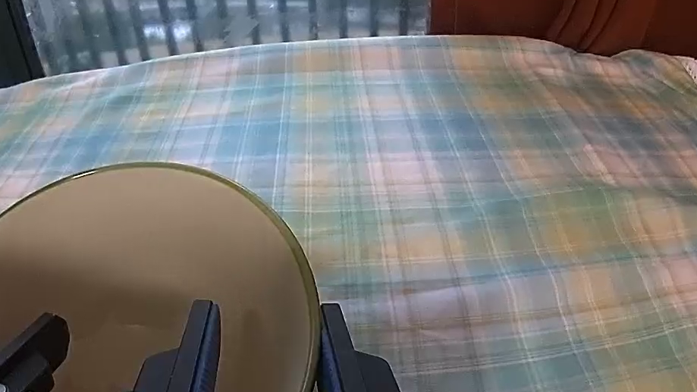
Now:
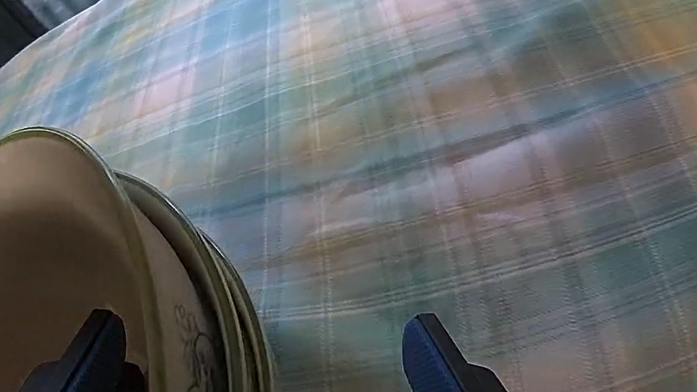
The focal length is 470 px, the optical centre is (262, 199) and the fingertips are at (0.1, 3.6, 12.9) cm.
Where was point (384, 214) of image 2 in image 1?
[355, 317]
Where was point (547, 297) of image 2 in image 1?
[459, 388]
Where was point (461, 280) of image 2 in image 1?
[402, 369]
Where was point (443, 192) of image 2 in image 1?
[397, 311]
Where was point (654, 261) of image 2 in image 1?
[533, 377]
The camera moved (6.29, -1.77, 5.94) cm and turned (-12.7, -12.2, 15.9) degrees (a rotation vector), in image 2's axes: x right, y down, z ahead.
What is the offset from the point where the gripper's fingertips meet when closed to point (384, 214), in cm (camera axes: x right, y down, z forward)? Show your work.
Same point in image 1: (355, 317)
Lens distortion: small
Corrected for the turn = (355, 317) rotated by (12.7, 12.2, -15.9) degrees = (477, 171)
Shift in x = 477 - 384 = 93 px
Pixels from centre = 477 - 262 = 215 px
Depth = (focal length * move right - pixels from centre * move ahead) / shift = (470 * 6.29 - 215 * 5.94) / 93 = (2956.3 - 1277.1) / 93 = 1679.2 / 93 = 18.1 cm
Right of the camera = (x - centre x) * depth / focal length = (384 - 262) * 18.1 / 470 = 4.7 cm
Down from the camera = (y - centre y) * depth / focal length = (214 - 199) * 18.1 / 470 = 0.6 cm
From the fingertips = (right, down, depth) - fingertips = (4.7, 0.6, 18.1) - (0.1, 3.6, 12.9) = (4.6, -3.0, 5.2) cm
Would closing now pinch that exact spot? no
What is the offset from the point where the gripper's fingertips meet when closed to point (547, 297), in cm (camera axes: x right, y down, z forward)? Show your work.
Same point in image 1: (459, 388)
Lens distortion: too large to triangulate
Depth by eye: about 13.0 cm
Right of the camera: about 9.3 cm
Down from the camera: about 3.2 cm
From the fingertips = (right, down, depth) - fingertips = (9.3, 3.2, 13.0) - (0.1, 3.6, 12.9) = (9.2, -0.4, 0.1) cm
Would closing now pinch that exact spot? no
